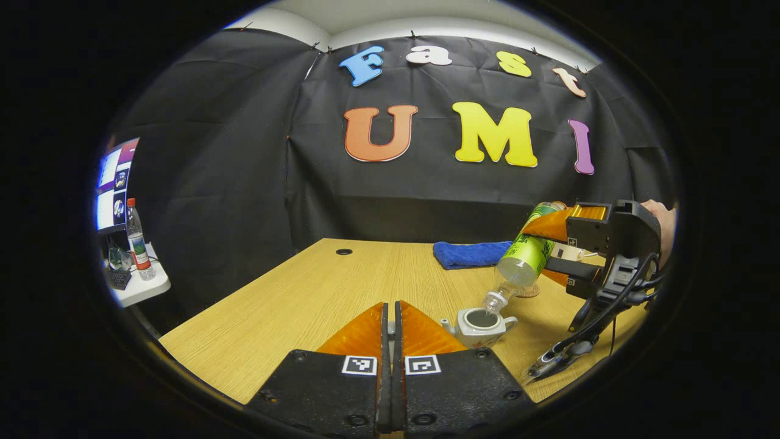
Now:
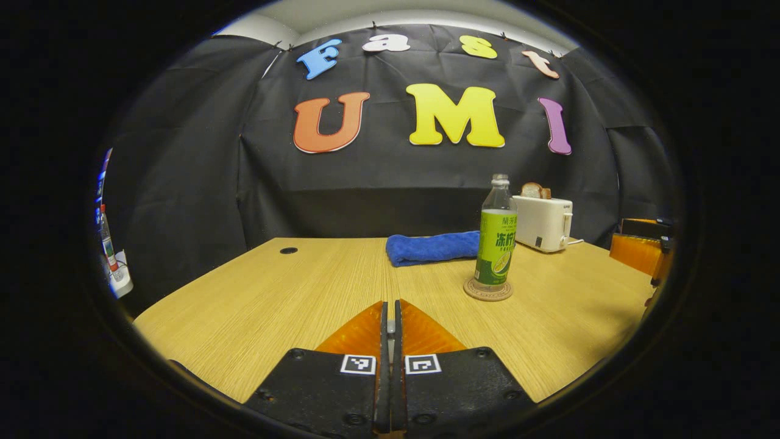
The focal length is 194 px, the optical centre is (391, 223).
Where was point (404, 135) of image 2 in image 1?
[450, 151]
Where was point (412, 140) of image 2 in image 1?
[457, 157]
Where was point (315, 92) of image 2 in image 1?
[363, 101]
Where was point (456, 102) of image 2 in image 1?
[496, 122]
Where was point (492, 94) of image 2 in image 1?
[528, 115]
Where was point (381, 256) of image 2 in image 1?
[432, 260]
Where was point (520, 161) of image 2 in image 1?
[550, 181]
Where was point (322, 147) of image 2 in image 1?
[374, 156]
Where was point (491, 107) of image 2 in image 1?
[527, 128]
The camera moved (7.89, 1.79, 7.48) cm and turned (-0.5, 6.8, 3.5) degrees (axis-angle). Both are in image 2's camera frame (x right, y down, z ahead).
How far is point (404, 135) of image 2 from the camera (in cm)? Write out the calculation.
Match in image 1: (450, 151)
Lens distortion: too large to triangulate
Depth by eye ~ 58.3 cm
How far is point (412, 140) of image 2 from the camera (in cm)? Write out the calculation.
Match in image 1: (457, 157)
Lens distortion: too large to triangulate
Depth by eye ~ 58.3 cm
